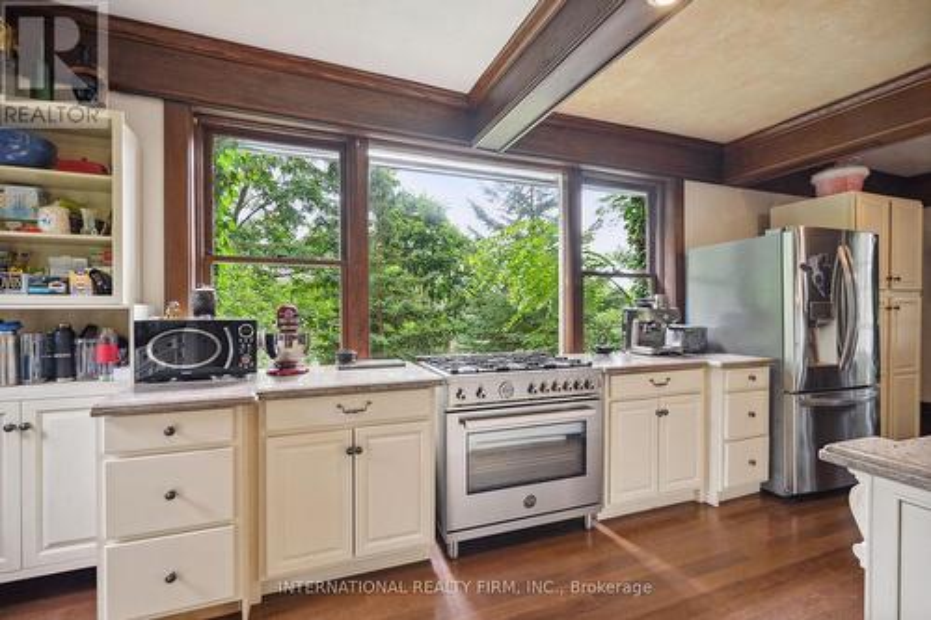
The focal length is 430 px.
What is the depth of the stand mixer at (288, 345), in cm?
213.9
